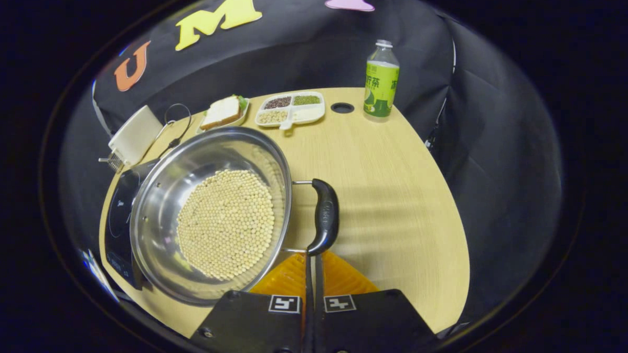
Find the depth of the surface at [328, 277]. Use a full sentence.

Along the camera's viewing axis, the surface at [328, 277] is 91 millimetres out.

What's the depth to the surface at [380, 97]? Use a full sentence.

The camera is separated from the surface at [380, 97] by 273 millimetres.

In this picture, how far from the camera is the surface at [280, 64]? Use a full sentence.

Seen from the camera, the surface at [280, 64] lies at a depth of 478 millimetres.

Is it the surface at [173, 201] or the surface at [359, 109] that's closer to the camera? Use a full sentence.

Between the surface at [359, 109] and the surface at [173, 201], the nearer to the camera turns out to be the surface at [173, 201].

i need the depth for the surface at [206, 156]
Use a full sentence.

The estimated depth of the surface at [206, 156] from the camera is 254 millimetres.

